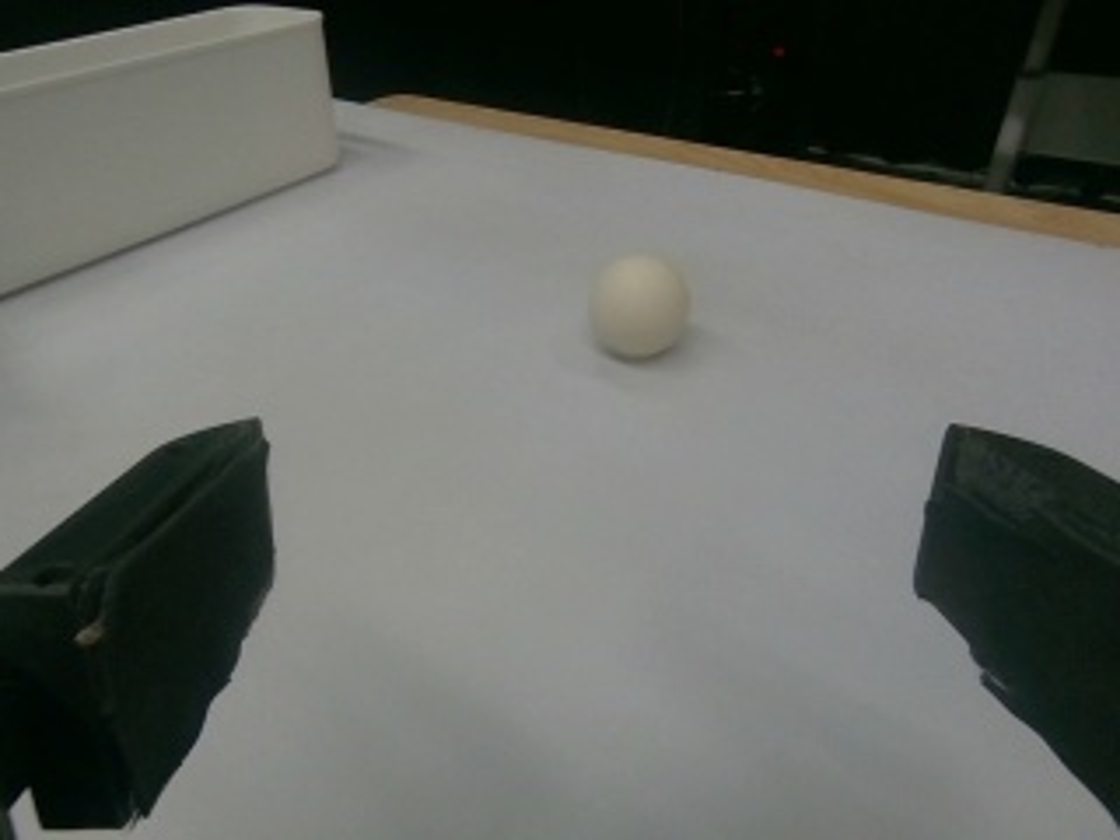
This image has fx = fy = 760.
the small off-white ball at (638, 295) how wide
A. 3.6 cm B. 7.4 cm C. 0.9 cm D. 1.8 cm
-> A
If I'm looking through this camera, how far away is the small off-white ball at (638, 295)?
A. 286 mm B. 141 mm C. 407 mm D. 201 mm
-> A
